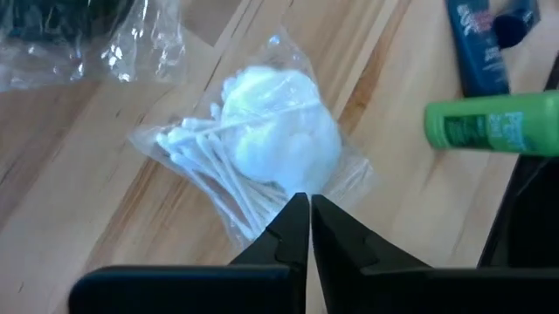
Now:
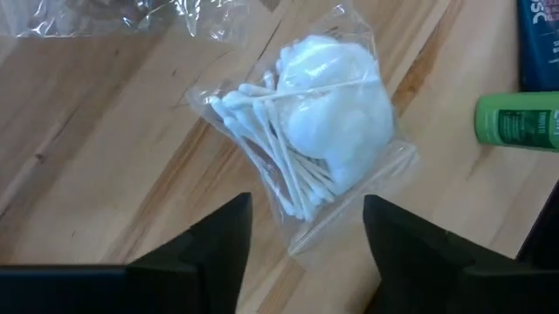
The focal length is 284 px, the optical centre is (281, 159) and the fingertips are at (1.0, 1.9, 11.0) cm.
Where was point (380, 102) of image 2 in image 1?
[324, 123]
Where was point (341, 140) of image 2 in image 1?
[289, 163]
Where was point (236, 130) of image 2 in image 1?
[184, 164]
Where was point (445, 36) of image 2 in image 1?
[385, 55]
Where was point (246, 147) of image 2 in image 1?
[197, 180]
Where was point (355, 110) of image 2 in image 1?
[300, 133]
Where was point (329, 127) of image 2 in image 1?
[275, 152]
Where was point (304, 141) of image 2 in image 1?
[252, 168]
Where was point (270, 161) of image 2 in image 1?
[222, 190]
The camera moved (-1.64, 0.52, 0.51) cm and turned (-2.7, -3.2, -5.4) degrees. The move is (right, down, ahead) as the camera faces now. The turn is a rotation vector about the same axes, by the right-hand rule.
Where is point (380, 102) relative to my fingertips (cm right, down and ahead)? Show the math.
In image 1: (324, 123)
Lens distortion: small
Without the rotation = (324, 123) rotated by (2.7, 3.2, 5.4) degrees = (345, 114)
Parallax in x = 345 − 380 = -35 px
Pixels from centre = 345 − 281 = 64 px
Depth = (focal length × move right − pixels from centre × move ahead) ÷ parallax = (284 × (-1.64) − 64 × 0.51) ÷ (-35) = (-465.76 − 32.64) ÷ (-35) = -498.4 ÷ (-35) = 14.2 cm
Right of the camera = (x − centre x) × depth ÷ focal length = (380 − 281) × 14.2 ÷ 284 = 5.0 cm
Down from the camera = (y − centre y) × depth ÷ focal length = (102 − 159) × 14.2 ÷ 284 = -2.9 cm
From the fingertips = (right, down, depth) − fingertips = (5.0, -2.9, 14.2) − (1.0, 1.9, 11.0) = (4.0, -4.8, 3.2) cm
Would the fingertips close on that exact spot? no
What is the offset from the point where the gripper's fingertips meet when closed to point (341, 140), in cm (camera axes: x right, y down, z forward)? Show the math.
In image 1: (289, 163)
Lens distortion: small
Without the rotation = (289, 163) rotated by (2.7, 3.2, 5.4) degrees = (305, 151)
Parallax in x = 305 − 341 = -36 px
Pixels from centre = 305 − 281 = 24 px
Depth = (focal length × move right − pixels from centre × move ahead) ÷ parallax = (284 × (-1.64) − 24 × 0.51) ÷ (-36) = (-465.76 − 12.24) ÷ (-36) = -478 ÷ (-36) = 13.3 cm
Right of the camera = (x − centre x) × depth ÷ focal length = (341 − 281) × 13.3 ÷ 284 = 2.8 cm
Down from the camera = (y − centre y) × depth ÷ focal length = (140 − 159) × 13.3 ÷ 284 = -0.9 cm
From the fingertips = (right, down, depth) − fingertips = (2.8, -0.9, 13.3) − (1.0, 1.9, 11.0) = (1.8, -2.8, 2.3) cm
Would the fingertips close on that exact spot? no
